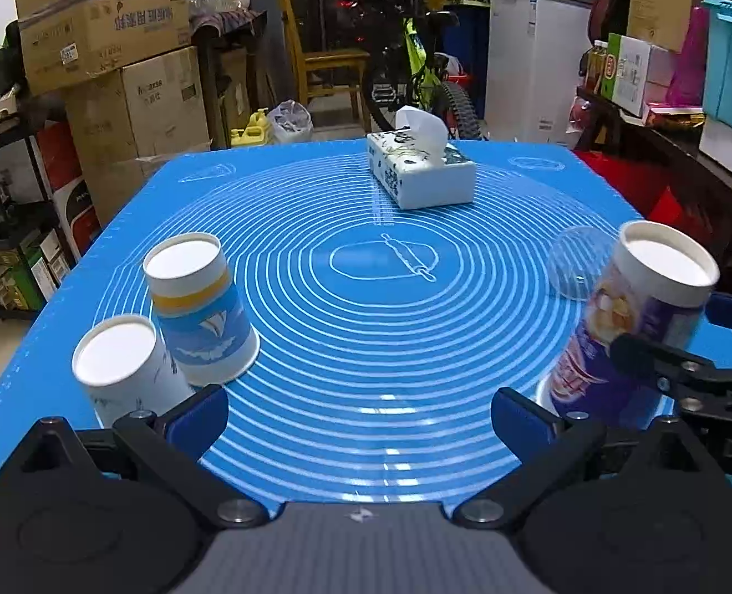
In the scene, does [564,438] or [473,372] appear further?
[473,372]

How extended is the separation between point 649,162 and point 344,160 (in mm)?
937

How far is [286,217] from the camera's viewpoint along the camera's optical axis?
43.6 cm

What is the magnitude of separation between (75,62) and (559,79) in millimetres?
1526

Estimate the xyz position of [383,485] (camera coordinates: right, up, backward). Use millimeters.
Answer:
(9, -100, -204)

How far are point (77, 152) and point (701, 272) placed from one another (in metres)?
1.280

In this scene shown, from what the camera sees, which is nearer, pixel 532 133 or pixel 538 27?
pixel 538 27

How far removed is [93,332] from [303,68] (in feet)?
6.555

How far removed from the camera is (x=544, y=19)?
3.672 feet

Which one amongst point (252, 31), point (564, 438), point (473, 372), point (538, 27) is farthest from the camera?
point (252, 31)

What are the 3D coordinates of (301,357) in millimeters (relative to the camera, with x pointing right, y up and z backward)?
(-44, -41, -279)

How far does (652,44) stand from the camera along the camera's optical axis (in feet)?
2.448

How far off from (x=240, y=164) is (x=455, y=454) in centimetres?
51.3

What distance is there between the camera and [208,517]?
0.057m

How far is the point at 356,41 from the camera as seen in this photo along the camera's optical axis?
2.670 m

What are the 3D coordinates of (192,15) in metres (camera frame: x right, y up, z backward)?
(-0.546, 0.886, -0.995)

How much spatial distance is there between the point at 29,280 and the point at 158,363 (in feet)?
3.444

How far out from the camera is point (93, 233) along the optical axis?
41.74 inches

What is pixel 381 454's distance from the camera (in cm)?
21.9

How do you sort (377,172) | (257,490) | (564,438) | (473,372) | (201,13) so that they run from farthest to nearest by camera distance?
(201,13)
(377,172)
(473,372)
(257,490)
(564,438)

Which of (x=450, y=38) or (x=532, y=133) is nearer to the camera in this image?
(x=532, y=133)

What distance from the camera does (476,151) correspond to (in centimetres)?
58.8

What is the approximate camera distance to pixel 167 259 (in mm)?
228
